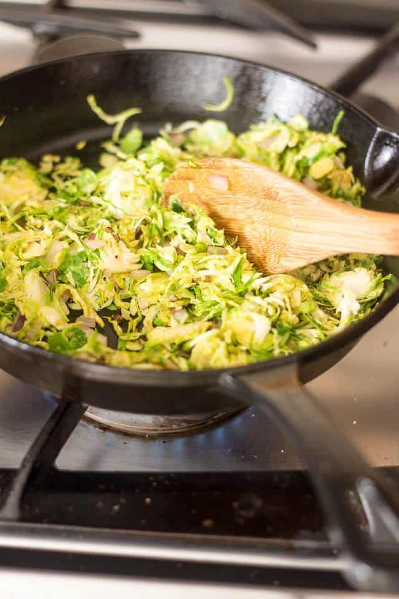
Operator: Please compute the straight-line distance between the curled green shred seen at (112, 117) and the shredded green vegetable seen at (226, 100). (in m) No need to be exact.
Robot: 0.09 m
Operator: Please compute the straight-line distance between the surface at (166, 35) and the surface at (92, 461). (in m) No need to be exact.
Robot: 0.41 m
Operator: Please compute the straight-line distance between the surface at (145, 389) and the surface at (85, 503). (in m) No need to be exact.
Robot: 0.08 m
